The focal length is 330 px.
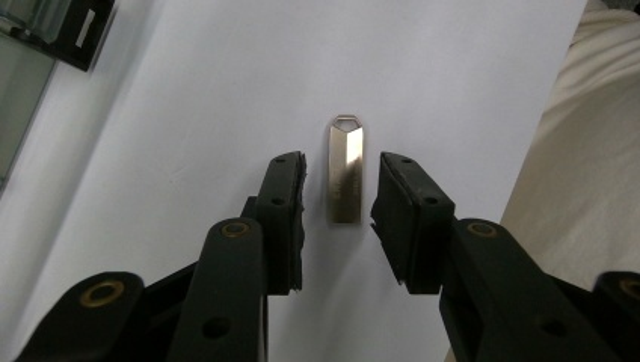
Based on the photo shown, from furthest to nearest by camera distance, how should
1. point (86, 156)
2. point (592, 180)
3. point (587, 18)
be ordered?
point (587, 18) → point (592, 180) → point (86, 156)

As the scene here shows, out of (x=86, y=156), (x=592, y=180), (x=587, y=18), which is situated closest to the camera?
(x=86, y=156)

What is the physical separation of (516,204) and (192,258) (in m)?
0.14

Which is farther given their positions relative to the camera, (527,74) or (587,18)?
(587,18)

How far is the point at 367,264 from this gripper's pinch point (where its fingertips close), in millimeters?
27

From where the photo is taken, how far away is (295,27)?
0.391 feet

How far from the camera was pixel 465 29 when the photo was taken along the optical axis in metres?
0.12

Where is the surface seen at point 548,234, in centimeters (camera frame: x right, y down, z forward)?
(9.8, 2.3, 13.9)

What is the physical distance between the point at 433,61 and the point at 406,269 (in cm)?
8.3

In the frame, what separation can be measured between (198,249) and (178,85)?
0.194 ft

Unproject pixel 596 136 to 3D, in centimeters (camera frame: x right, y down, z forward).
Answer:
(12.7, -2.1, 14.9)

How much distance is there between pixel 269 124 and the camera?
119 millimetres

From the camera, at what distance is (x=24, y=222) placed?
0.11 meters

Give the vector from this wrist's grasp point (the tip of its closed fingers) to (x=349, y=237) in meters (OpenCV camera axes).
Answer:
(0.001, 0.014, 0.009)

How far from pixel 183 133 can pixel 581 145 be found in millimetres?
173

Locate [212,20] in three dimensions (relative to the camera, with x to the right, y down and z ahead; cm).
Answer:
(-3.9, -5.8, 11.7)

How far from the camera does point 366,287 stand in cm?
12.3

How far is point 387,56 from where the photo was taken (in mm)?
122

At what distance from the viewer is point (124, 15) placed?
0.11m

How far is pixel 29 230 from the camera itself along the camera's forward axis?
11.3cm

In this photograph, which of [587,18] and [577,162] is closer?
[577,162]

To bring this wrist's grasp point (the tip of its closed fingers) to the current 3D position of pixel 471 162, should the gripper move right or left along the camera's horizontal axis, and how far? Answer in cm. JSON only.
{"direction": "right", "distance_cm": 4.9}

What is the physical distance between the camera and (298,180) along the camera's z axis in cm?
9.0

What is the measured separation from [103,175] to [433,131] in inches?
4.77

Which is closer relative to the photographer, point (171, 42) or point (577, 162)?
point (171, 42)

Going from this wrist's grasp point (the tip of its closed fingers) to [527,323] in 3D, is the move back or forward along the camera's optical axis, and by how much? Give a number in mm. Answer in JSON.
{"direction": "back", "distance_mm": 65}

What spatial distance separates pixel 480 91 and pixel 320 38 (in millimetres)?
64
